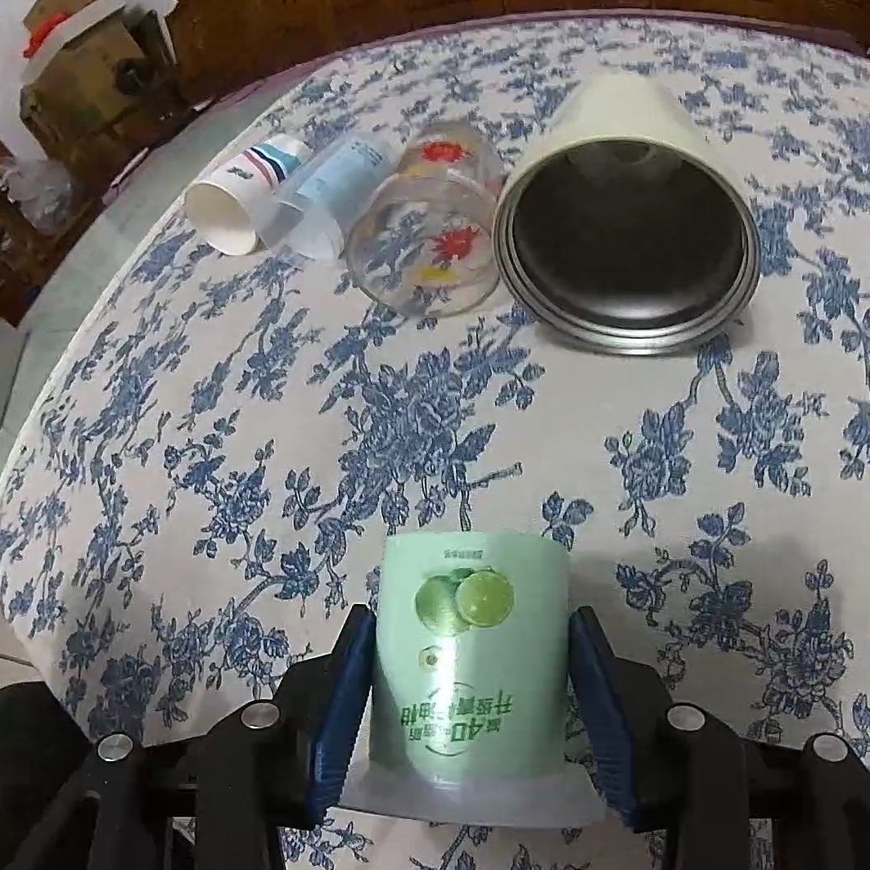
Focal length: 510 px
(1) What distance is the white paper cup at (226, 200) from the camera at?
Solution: 26.9 cm
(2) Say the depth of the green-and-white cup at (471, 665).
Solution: 9.7 cm
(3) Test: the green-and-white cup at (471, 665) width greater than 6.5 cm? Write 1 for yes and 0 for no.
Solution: 0
